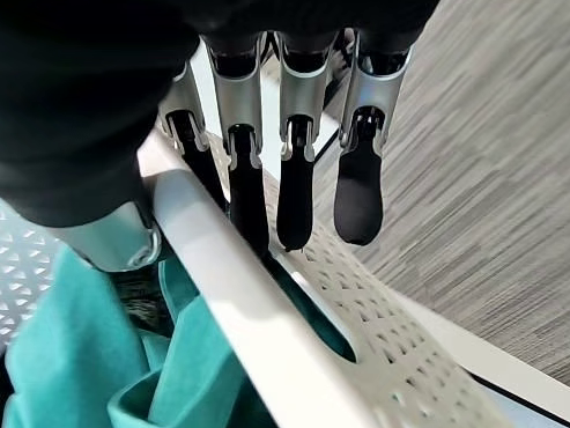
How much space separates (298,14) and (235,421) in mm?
130

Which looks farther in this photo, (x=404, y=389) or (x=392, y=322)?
(x=392, y=322)

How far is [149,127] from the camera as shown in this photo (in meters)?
0.07

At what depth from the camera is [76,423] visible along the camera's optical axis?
138 mm

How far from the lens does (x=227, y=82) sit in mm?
113

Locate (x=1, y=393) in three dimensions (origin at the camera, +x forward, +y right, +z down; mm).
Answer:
(215, -175, 111)

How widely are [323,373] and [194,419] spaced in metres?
0.07

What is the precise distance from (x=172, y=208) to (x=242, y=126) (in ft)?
0.13

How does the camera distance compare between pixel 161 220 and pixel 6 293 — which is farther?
pixel 6 293

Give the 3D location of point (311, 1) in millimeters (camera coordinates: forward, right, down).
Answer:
(67, 5, -38)

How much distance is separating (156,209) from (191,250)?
1.8 cm

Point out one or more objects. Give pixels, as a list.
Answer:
- teal cloth (91, 393)

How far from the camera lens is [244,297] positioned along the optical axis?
0.09 metres

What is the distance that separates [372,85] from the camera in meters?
0.12

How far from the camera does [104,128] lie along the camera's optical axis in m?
0.06

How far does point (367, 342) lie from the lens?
0.394ft

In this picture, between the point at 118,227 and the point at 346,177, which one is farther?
the point at 346,177

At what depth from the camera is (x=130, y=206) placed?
0.288 ft
